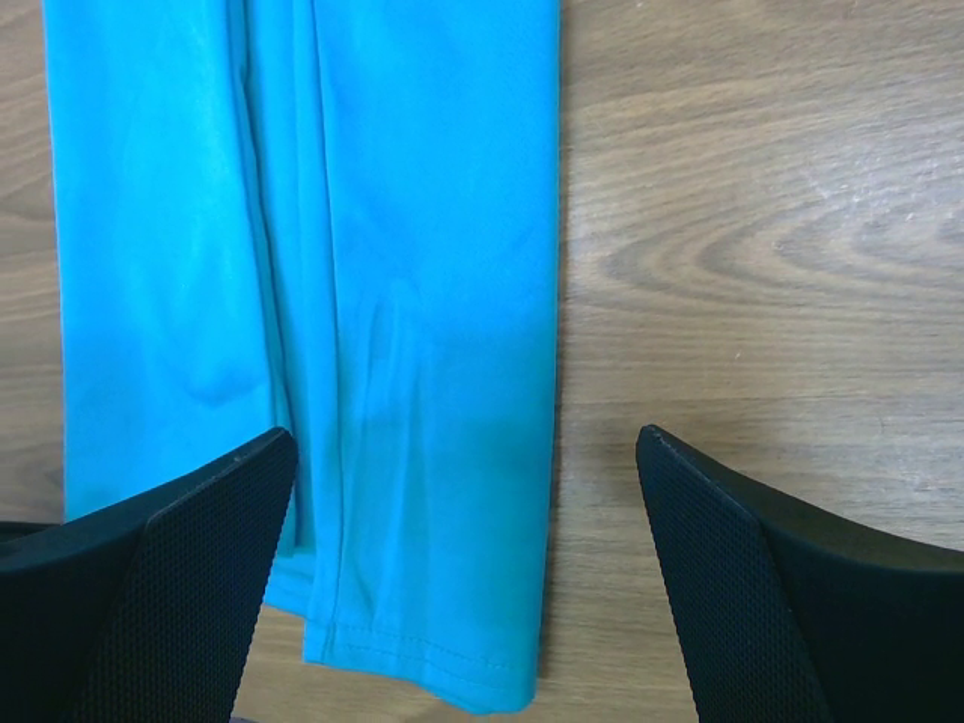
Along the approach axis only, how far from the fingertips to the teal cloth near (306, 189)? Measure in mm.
110 millimetres.
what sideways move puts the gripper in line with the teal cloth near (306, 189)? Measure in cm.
6 centimetres left.
